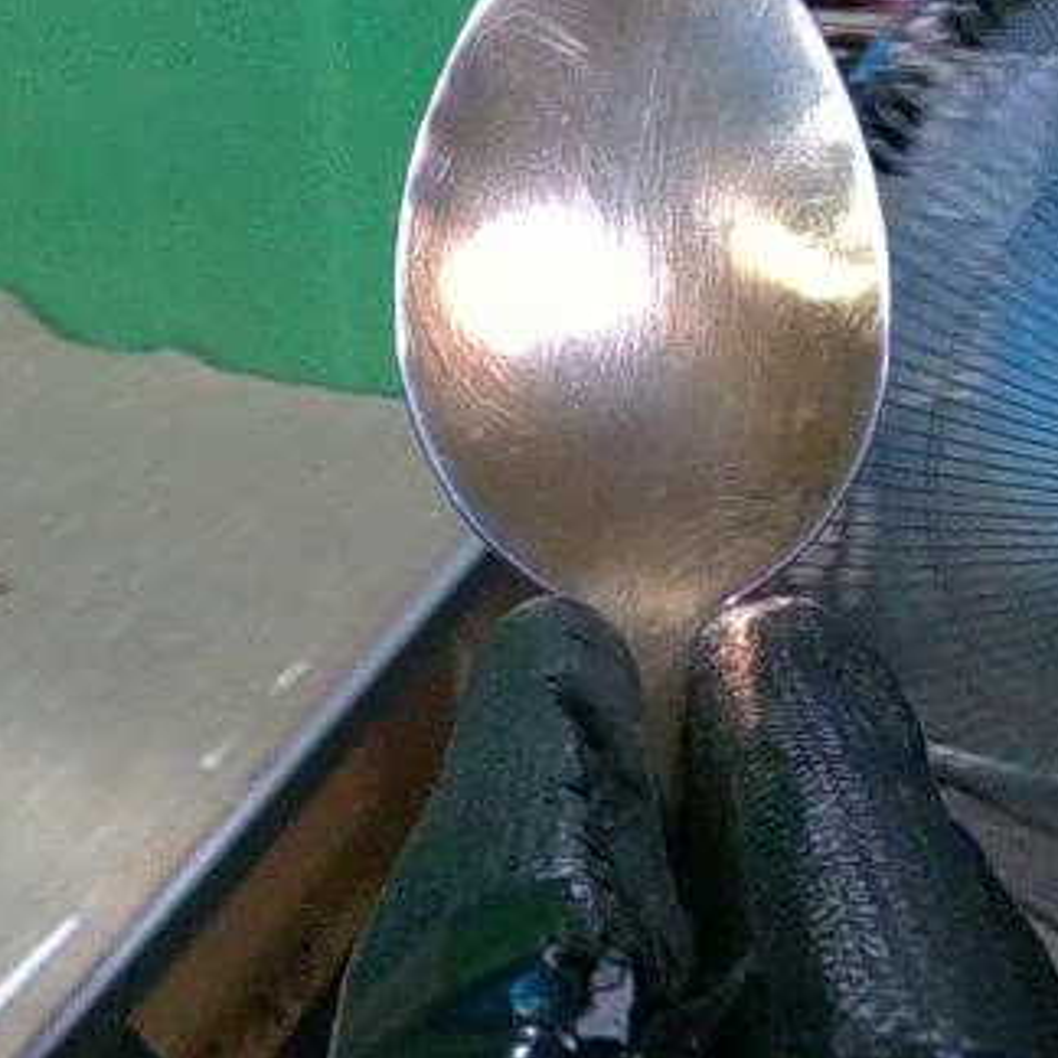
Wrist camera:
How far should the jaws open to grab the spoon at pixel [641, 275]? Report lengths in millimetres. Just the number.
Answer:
47
